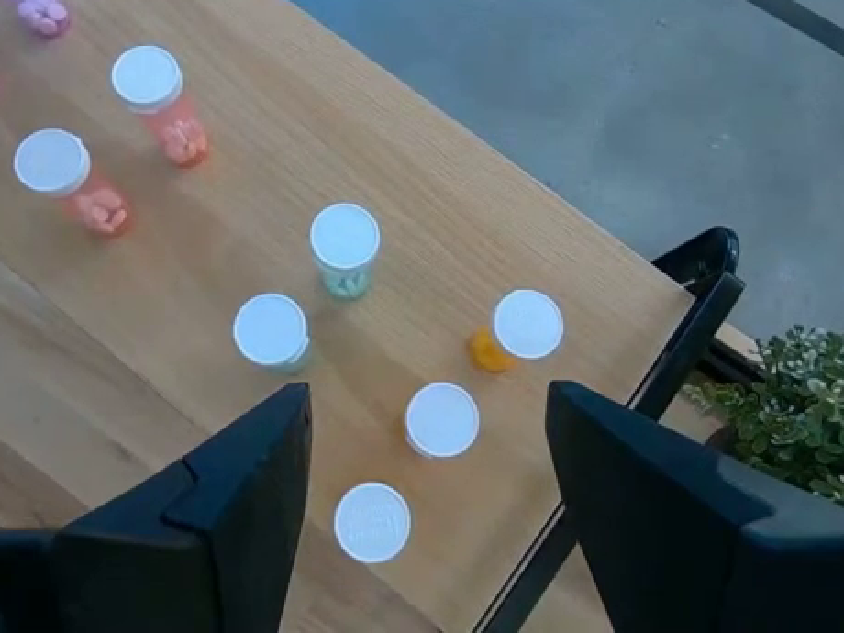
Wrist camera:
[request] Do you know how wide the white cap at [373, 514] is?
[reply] 2.6 cm
